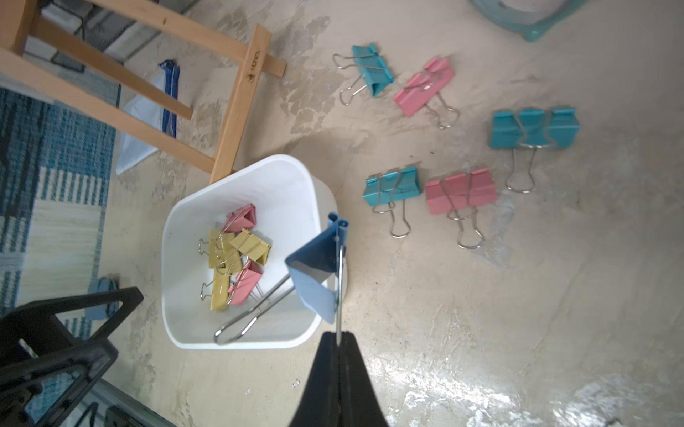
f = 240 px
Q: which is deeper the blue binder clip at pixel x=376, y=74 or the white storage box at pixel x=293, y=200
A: the white storage box
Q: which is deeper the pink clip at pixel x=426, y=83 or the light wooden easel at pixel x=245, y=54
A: the light wooden easel
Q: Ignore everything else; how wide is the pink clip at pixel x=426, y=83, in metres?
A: That'd be about 0.028 metres.
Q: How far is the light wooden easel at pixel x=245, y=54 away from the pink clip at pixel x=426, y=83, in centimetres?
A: ~21.2 centimetres
